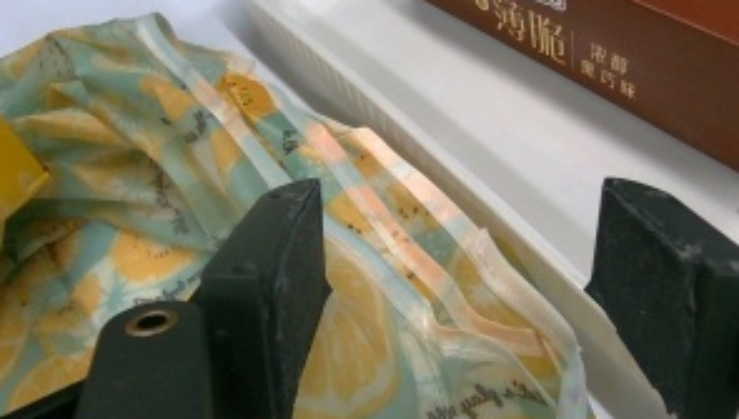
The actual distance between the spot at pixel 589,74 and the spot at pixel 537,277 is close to 93 millimeters.
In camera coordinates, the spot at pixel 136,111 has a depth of 210 millimeters.
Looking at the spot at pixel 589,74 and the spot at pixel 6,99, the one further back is the spot at pixel 6,99.
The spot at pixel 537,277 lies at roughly 153 millimeters from the camera.
